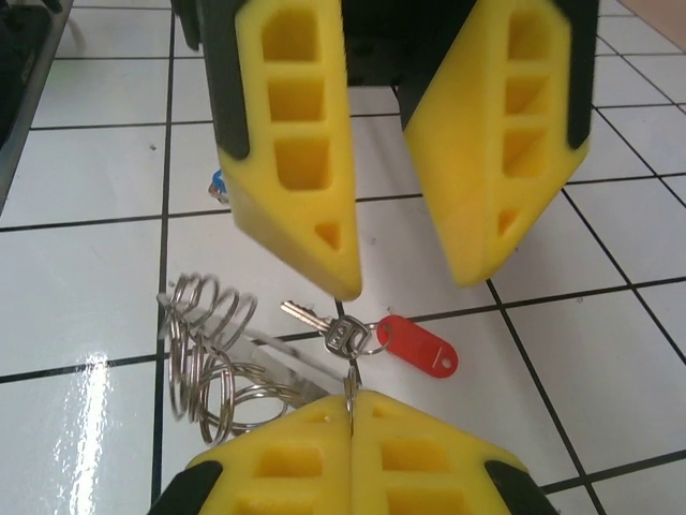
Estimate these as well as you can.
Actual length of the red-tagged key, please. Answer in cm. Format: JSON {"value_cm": 4.9}
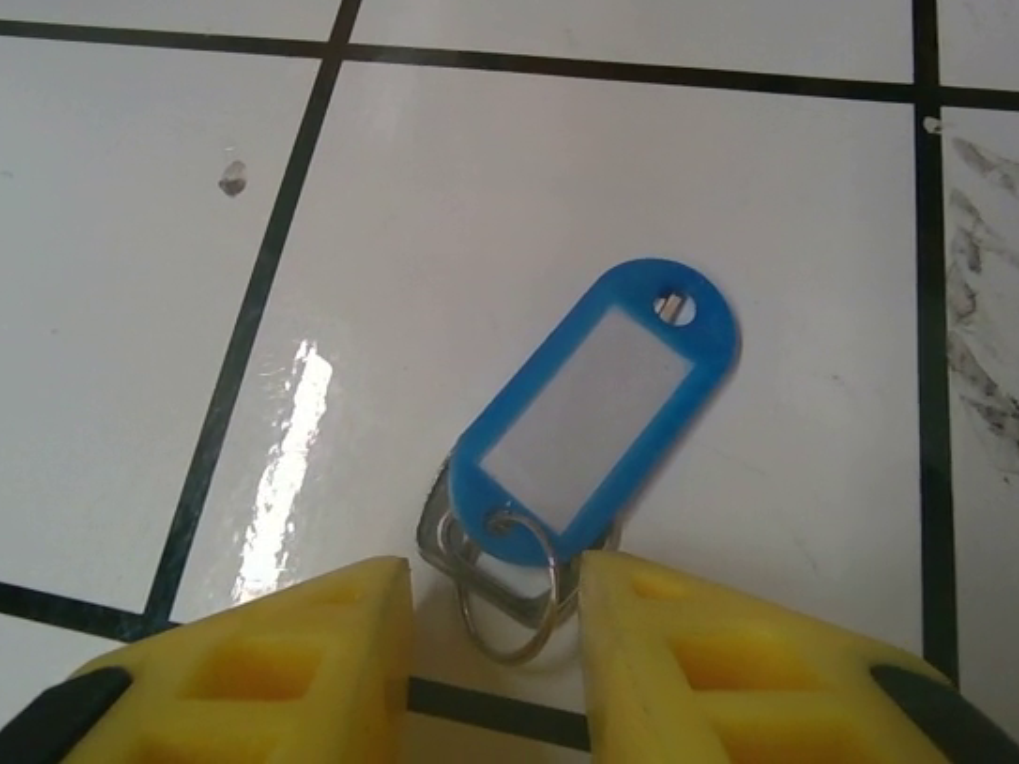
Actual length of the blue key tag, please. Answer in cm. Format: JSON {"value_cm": 5.0}
